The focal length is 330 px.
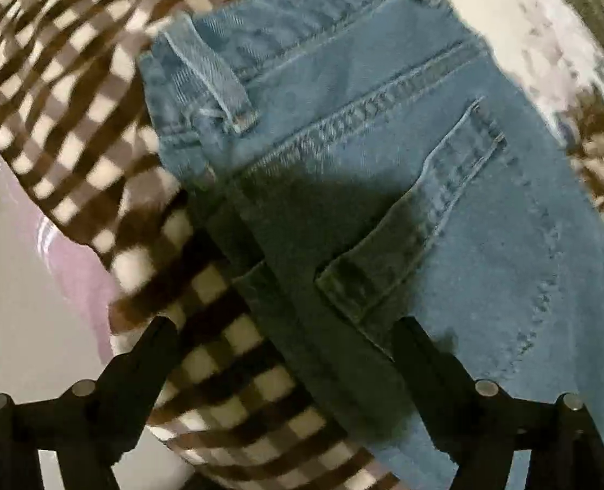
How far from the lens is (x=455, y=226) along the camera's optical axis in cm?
15.4

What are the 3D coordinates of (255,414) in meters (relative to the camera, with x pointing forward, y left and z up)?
(0.143, 0.021, -0.080)

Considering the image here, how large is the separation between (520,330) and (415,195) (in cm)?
10.7

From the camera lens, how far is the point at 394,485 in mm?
154

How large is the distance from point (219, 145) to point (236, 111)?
16 mm

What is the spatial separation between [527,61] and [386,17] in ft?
0.457

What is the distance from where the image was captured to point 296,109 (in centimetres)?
13.8

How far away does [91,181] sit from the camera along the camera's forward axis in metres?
0.140

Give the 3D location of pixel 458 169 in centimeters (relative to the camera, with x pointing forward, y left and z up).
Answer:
(15.5, -8.0, 3.7)

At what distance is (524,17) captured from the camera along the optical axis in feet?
0.631

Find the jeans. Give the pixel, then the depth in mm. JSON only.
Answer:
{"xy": [416, 165], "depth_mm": 150}

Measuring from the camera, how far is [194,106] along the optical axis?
129 millimetres

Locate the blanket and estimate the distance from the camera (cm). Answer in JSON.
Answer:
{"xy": [74, 68], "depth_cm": 14.0}

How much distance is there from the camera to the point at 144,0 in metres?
0.142

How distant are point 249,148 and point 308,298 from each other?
6.8 centimetres

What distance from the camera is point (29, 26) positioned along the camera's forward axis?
0.136 m
